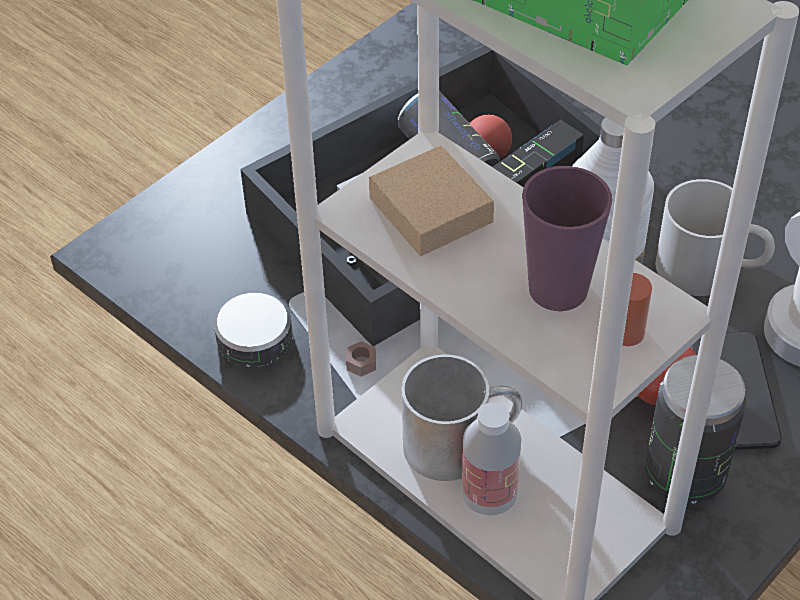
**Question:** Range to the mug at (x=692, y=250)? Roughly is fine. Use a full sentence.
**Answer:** Looking through the camera, the mug at (x=692, y=250) is about 1.7 meters away.

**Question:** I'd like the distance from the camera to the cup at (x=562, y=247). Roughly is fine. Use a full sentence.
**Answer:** From where the picture was taken, the cup at (x=562, y=247) is about 1.2 meters away.

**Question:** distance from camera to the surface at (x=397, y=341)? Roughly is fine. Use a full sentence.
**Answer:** The surface at (x=397, y=341) is at a depth of 1.7 meters.

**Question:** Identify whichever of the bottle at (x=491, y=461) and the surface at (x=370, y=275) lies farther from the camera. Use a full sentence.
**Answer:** Of the bottle at (x=491, y=461) and the surface at (x=370, y=275), the one sitting further away is the surface at (x=370, y=275).

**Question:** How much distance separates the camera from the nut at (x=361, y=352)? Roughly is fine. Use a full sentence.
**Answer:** From the lens, the nut at (x=361, y=352) is about 1.7 meters away.

